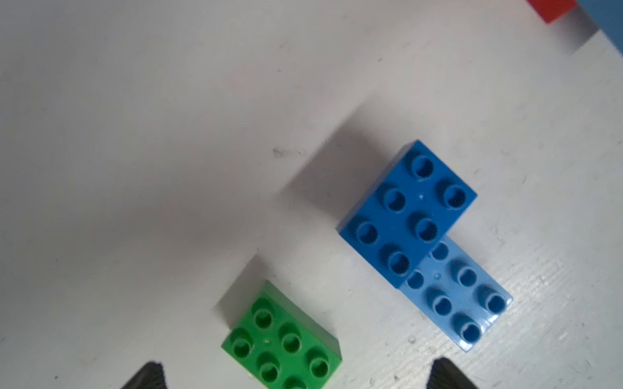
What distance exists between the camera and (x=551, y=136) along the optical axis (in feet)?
0.567

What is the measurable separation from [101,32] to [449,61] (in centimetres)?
18.3

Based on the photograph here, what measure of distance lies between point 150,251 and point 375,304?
0.395 ft

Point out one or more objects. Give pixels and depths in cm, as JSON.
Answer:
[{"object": "dark blue brick", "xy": [408, 210], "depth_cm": 13.5}, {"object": "light blue brick", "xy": [460, 297], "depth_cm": 15.4}, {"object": "green brick", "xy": [281, 347], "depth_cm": 15.0}]

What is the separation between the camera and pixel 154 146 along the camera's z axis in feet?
0.556

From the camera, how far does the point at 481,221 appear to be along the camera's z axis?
17.3cm

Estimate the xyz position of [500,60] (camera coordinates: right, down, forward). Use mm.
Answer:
(95, -64, 172)

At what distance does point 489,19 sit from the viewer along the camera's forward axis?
0.171m

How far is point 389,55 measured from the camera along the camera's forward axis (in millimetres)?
171

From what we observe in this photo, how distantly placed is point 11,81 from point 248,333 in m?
0.178

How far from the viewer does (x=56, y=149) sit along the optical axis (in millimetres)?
169

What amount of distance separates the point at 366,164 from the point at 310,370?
96 mm

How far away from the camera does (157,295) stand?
0.171 metres

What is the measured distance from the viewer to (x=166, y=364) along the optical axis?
17.1cm

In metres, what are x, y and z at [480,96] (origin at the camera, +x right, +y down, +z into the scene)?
(0.085, -0.047, 0.172)
